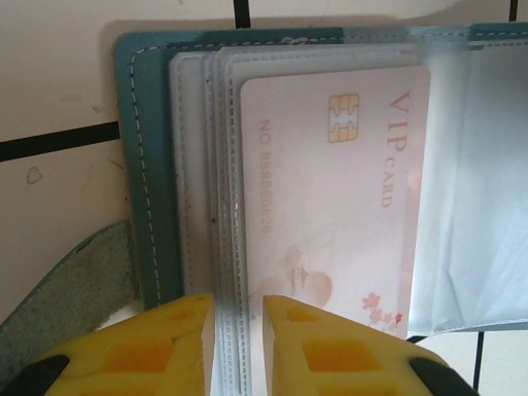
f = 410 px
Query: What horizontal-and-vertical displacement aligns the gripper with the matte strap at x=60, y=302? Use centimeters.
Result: 3.9 centimetres left and 0.6 centimetres up, then it's aligned.
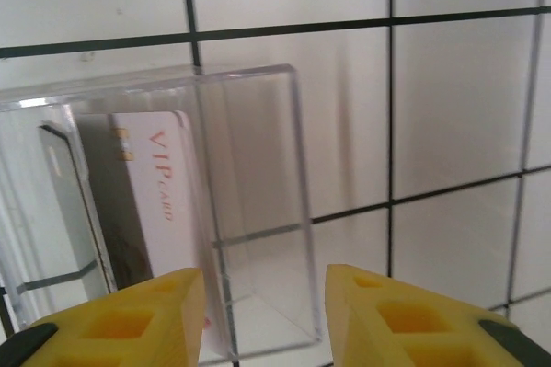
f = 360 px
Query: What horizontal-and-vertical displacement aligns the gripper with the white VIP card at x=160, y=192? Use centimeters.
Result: 3.4 centimetres left and 0.5 centimetres up, then it's aligned.
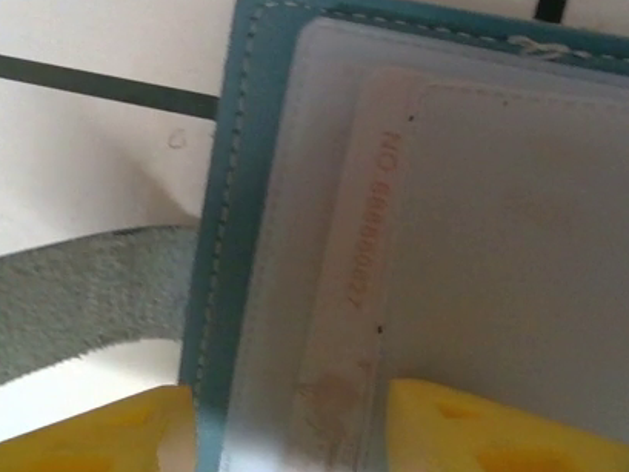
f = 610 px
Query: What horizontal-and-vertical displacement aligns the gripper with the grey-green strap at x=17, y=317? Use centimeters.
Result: 3.9 centimetres left and 1.8 centimetres up, then it's aligned.
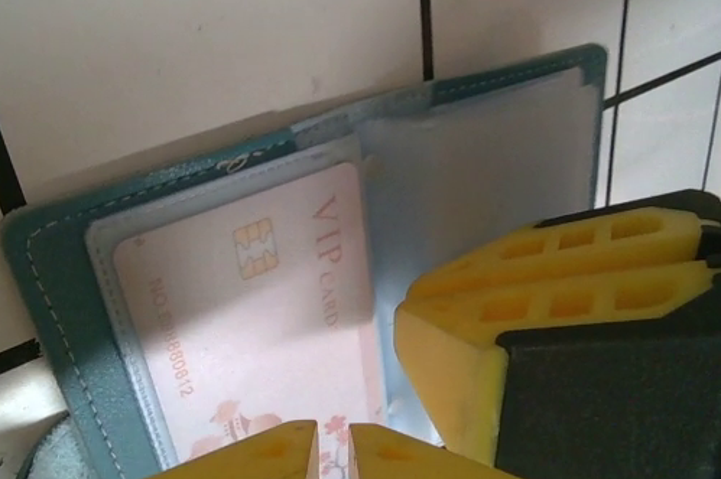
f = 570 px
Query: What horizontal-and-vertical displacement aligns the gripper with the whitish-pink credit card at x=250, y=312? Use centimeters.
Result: 1.7 centimetres left and 0.6 centimetres up, then it's aligned.
